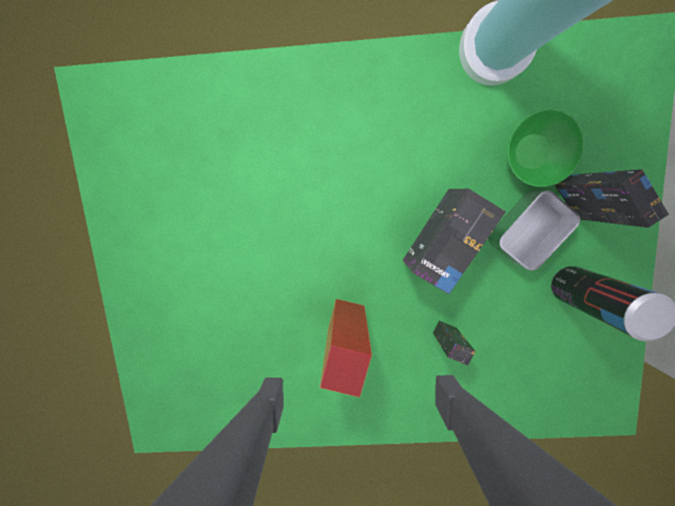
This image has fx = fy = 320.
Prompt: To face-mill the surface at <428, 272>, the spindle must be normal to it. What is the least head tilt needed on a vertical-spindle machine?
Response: Approximately 0 deg

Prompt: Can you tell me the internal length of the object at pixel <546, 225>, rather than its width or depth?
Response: Approximately 8.7 centimeters

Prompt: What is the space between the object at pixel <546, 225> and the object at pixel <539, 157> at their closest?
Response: Approximately 0.6 centimeters

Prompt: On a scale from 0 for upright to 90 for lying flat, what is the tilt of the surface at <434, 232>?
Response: Approximately 1 deg

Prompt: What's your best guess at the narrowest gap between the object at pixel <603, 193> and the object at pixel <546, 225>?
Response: Approximately 1.2 centimeters

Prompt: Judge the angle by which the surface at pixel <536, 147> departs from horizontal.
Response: Approximately 0 deg

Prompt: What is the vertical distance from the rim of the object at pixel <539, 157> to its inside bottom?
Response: Approximately 2.9 centimeters

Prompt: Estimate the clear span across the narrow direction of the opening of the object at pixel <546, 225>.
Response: Approximately 6.1 centimeters

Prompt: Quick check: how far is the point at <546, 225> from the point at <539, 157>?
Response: Approximately 9.3 centimeters

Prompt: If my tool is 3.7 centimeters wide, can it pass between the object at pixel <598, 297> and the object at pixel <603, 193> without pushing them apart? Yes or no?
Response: Yes

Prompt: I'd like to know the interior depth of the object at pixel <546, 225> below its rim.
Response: Approximately 3.4 centimeters

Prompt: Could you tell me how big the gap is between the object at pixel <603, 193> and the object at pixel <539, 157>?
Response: Approximately 1.0 centimeters

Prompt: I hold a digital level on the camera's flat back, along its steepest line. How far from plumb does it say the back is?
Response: Approximately 79 deg

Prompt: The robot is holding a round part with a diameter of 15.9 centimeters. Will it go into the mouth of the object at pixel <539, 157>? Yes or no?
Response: No

